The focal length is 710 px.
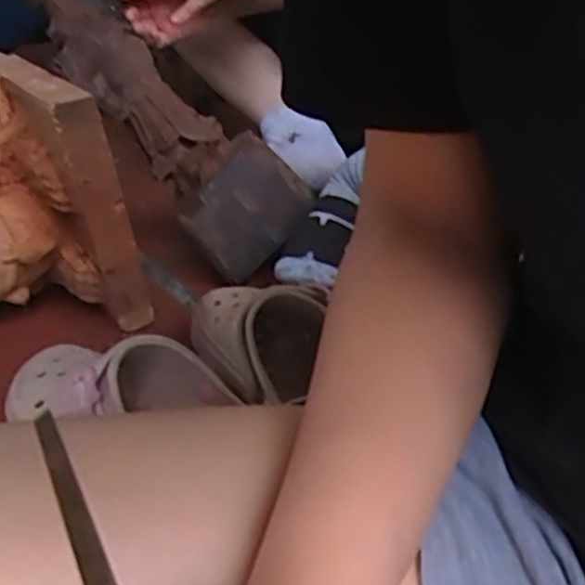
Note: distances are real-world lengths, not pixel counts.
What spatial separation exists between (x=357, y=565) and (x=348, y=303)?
135 millimetres

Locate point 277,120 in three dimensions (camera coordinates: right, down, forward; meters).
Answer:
(-0.020, -0.229, 0.959)

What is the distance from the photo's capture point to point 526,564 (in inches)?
10.41

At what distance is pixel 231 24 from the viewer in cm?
104.0

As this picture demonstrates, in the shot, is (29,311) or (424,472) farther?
(29,311)

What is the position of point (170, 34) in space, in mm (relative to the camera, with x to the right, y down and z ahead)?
(-149, -315, 890)

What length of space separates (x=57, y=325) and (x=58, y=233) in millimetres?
91

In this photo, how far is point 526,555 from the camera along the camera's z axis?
10.45 inches

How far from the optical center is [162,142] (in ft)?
2.593

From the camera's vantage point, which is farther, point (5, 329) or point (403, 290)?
point (5, 329)

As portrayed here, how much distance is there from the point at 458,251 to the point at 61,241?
503mm

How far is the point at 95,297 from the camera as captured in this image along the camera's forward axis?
0.721 m

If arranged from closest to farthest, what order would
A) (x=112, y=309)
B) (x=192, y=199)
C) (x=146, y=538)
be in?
(x=146, y=538) → (x=112, y=309) → (x=192, y=199)

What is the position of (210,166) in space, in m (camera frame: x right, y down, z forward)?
(-0.091, -0.140, 0.804)

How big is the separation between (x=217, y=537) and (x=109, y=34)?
2.164ft

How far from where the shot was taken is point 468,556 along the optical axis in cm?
26.8

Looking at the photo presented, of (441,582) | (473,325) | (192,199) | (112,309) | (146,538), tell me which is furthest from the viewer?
(192,199)

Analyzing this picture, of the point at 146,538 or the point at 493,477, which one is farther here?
the point at 493,477

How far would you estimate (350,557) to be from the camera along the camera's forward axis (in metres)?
0.204

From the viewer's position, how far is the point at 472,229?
303 mm

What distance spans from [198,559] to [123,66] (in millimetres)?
633

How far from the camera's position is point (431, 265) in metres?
0.308

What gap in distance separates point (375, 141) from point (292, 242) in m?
0.466
